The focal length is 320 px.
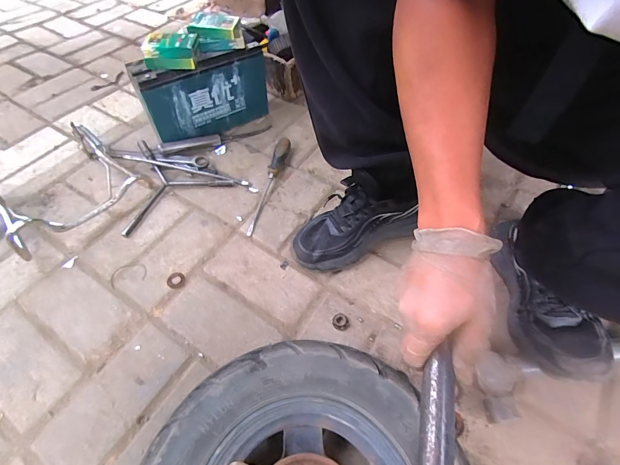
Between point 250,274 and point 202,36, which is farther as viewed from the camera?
point 202,36

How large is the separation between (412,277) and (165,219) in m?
0.486

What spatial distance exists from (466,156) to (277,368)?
0.294 m

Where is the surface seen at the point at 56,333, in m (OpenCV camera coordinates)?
(-0.377, 0.150, 0.481)

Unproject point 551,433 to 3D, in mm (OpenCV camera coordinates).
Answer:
(307, 255, 411)

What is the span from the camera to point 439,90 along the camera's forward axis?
0.271 meters

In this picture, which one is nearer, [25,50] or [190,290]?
[190,290]

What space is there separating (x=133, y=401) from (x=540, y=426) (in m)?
0.530

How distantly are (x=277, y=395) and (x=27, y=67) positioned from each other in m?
1.150

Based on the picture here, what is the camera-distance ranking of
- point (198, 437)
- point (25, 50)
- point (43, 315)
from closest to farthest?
1. point (198, 437)
2. point (43, 315)
3. point (25, 50)

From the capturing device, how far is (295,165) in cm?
70.0

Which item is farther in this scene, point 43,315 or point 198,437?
point 43,315

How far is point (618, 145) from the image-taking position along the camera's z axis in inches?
11.59

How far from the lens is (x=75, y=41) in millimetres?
1028

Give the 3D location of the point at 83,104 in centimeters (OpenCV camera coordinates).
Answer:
(-57.7, -32.8, 82.5)

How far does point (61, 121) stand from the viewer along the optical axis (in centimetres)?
77.0

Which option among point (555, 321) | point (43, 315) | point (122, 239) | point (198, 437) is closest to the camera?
point (198, 437)

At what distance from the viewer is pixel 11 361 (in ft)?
1.502

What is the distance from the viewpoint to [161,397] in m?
0.434

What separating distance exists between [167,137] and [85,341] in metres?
0.421

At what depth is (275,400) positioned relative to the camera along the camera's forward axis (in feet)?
1.177

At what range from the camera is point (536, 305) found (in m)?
0.430

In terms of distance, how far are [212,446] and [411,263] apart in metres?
0.273
